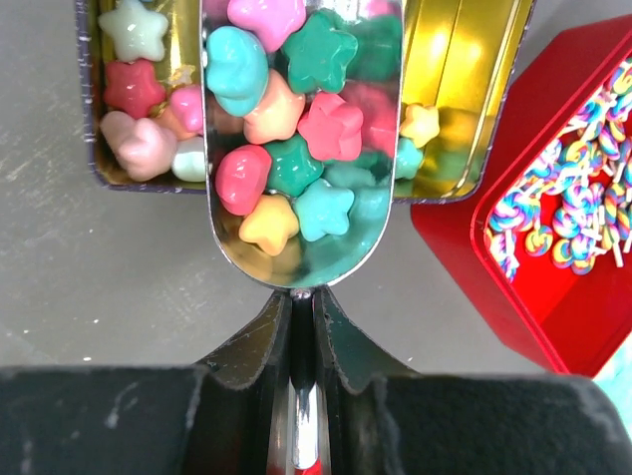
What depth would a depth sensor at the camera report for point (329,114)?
11.1 cm

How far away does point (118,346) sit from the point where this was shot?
20.0 cm

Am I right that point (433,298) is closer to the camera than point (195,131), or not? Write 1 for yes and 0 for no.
0

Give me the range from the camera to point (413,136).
18.1 cm

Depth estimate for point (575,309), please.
31.9 cm

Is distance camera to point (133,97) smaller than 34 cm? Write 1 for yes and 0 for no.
1

